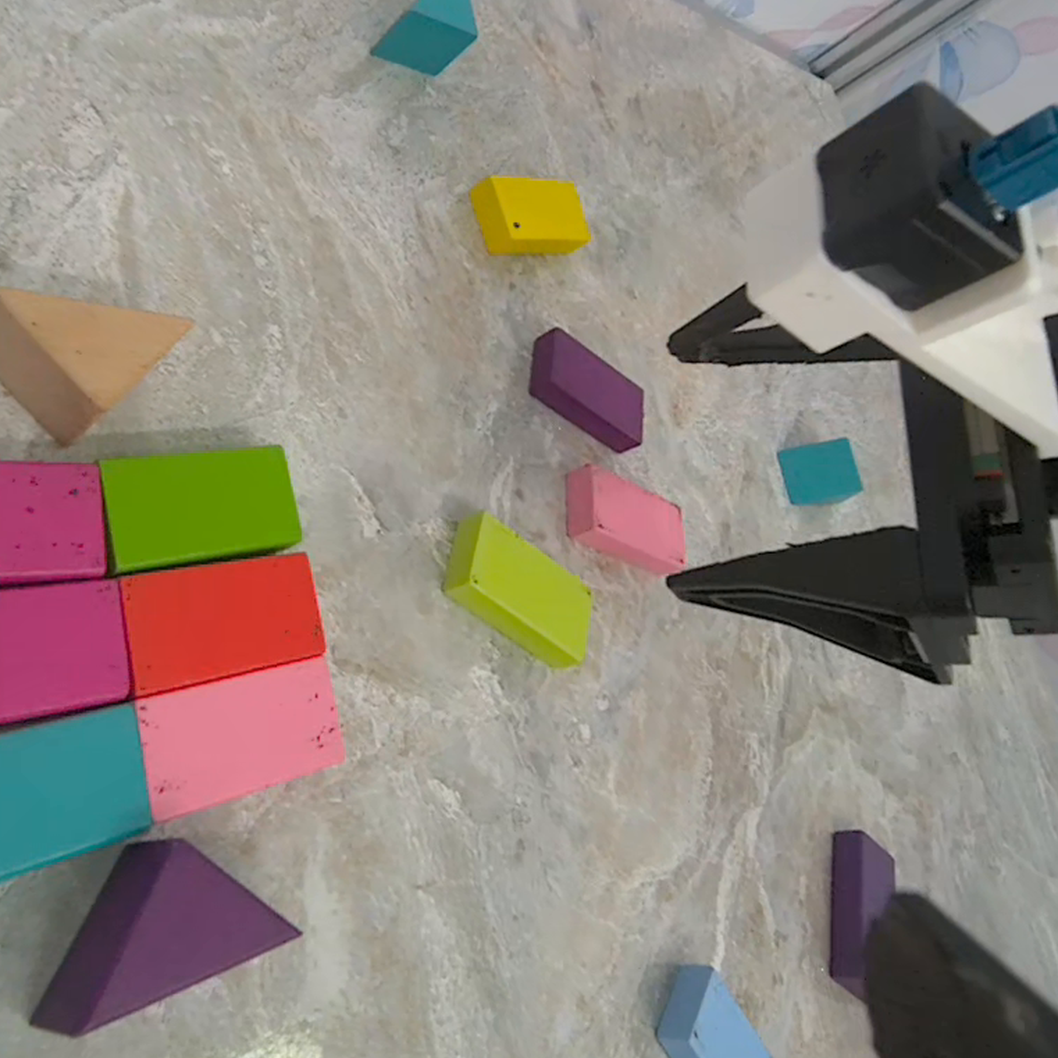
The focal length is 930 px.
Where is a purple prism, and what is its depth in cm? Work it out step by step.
Pixel: (173, 928)
Endpoints: (115, 865), (173, 994)
Apparent size = √((173 - 115)² + (994 - 865)²) = 141 px
Actual size ≈ 3.1 cm
Depth = focal length × actual size / apparent size = 930 × 3.1 / 141 = 20.4 cm
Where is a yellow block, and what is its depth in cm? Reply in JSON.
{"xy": [524, 209], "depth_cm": 41.7}
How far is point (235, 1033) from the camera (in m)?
0.240
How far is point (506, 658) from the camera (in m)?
0.343
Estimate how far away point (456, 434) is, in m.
0.364
